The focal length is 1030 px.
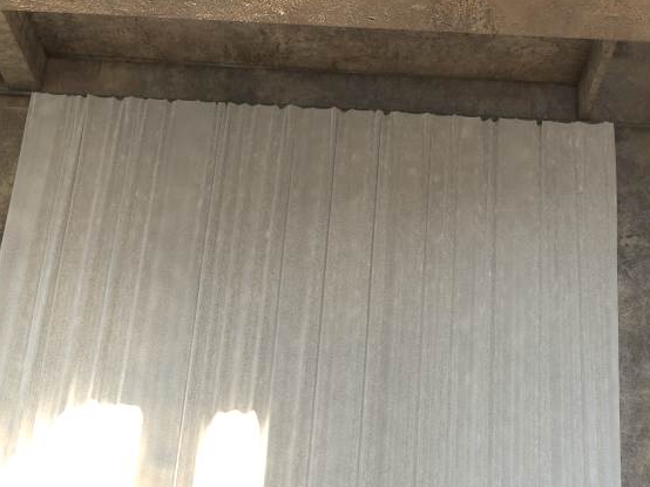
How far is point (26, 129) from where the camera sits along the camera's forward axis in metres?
13.8

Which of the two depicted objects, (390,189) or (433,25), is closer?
(433,25)

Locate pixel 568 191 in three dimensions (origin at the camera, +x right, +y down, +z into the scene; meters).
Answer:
(3.09, -0.64, 13.30)

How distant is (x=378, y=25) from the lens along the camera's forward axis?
4712 millimetres

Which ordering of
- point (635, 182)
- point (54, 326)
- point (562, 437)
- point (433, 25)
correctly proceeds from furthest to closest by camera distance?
point (635, 182) > point (54, 326) > point (562, 437) > point (433, 25)

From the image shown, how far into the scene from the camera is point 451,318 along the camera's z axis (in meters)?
12.6

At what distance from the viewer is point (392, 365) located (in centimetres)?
1227

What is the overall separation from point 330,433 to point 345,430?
7.2 inches

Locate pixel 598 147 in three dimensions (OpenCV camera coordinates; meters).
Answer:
(3.53, -1.22, 13.58)

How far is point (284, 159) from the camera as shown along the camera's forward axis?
44.6 feet

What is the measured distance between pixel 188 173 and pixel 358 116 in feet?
7.68

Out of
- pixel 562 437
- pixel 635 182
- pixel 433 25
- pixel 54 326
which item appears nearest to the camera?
pixel 433 25

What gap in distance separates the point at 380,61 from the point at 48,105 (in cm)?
442

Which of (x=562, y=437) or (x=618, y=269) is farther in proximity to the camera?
(x=618, y=269)

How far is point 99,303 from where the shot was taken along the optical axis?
12.8 m

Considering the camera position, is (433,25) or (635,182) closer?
(433,25)

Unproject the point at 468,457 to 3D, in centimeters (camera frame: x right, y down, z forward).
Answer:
(168, 247, 1179)

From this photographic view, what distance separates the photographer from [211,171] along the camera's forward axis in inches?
533

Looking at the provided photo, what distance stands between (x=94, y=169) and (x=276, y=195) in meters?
2.40

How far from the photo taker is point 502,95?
557 inches

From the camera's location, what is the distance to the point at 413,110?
46.2ft

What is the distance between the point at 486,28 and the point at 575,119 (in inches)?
381

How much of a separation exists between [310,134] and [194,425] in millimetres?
4163
